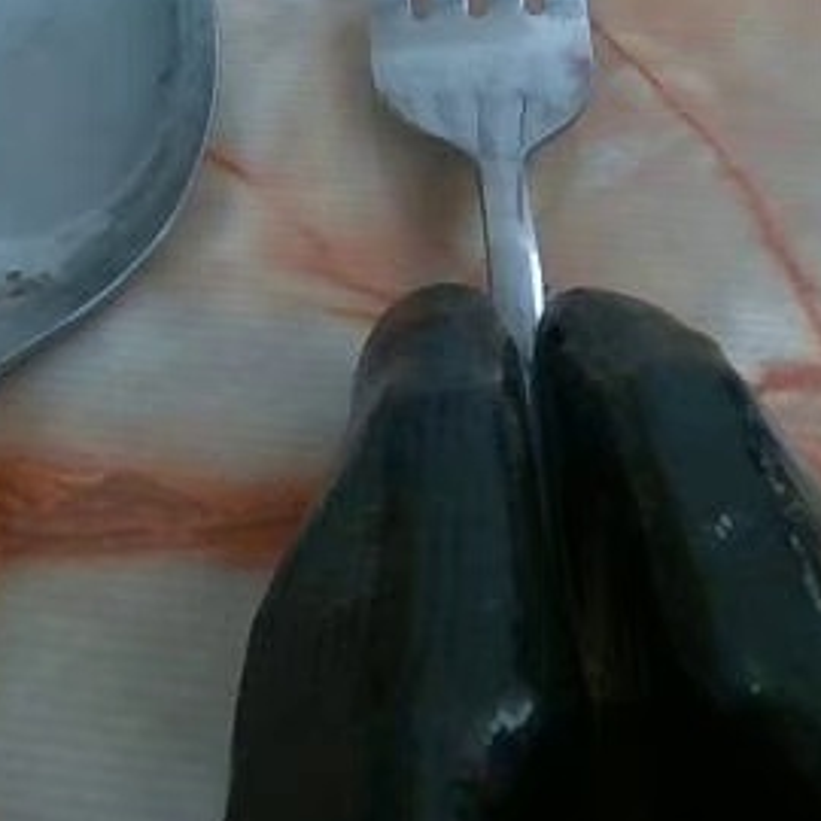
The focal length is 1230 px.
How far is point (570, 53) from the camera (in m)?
0.137
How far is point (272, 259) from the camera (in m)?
0.127
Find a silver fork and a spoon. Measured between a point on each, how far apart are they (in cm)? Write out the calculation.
Silver fork: pixel (494, 83), depth ~ 13.6 cm
Spoon: pixel (19, 62), depth ~ 12.4 cm
Offset in the image plane ~ 4.9 cm
Depth offset = 13.6 - 12.4 = 1.2 cm
Total distance = sqrt(offset in the image plane**2 + depth offset**2) = sqrt(4.9**2 + 1.2**2) = 5.0 cm
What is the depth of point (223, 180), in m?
0.133
